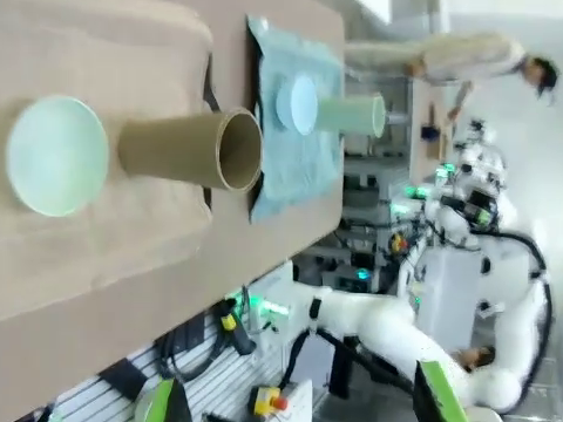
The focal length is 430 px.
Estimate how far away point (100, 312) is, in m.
0.548
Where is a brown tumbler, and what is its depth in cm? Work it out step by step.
Location: (191, 149)
Edge pixels: (189, 116), (189, 183)
Size in pixels = 183 - 116 = 67 px
True size ≈ 7.6 cm
Distance = focal length × true size / size in pixels = 430 × 7.6 / 67 = 48.8 cm
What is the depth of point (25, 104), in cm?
38.5
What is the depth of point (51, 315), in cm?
46.6
